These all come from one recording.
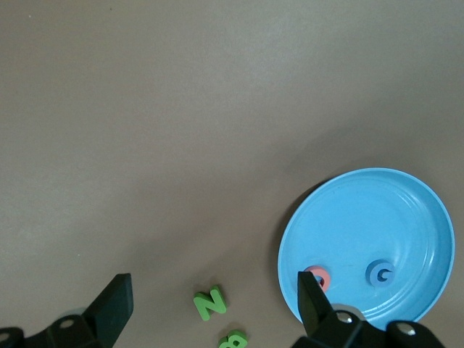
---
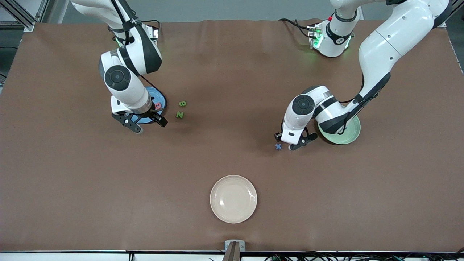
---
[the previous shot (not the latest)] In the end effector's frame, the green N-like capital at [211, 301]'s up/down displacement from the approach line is 9.7cm down.
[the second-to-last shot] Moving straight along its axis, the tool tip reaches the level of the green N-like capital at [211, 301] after 13.5cm.
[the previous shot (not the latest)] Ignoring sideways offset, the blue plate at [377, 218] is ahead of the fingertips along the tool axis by 15.0cm.
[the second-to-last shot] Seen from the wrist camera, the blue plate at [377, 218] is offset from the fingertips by 17.5cm right.
